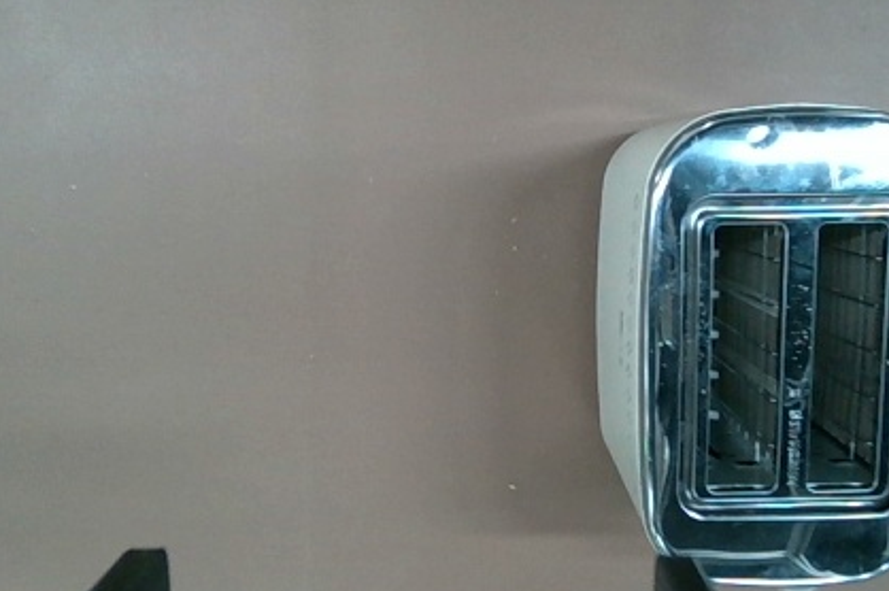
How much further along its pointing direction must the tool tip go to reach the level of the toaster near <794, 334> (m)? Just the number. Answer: 0.255
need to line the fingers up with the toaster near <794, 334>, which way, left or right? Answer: right
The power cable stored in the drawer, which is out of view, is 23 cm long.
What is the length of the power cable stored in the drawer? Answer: The power cable stored in the drawer is 23 cm long.
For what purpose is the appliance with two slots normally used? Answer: Toasting slices of bread.
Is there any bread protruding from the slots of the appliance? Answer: No, there is no bread protruding from the slots.
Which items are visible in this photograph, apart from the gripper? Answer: A toaster and some small crumbs or specks.
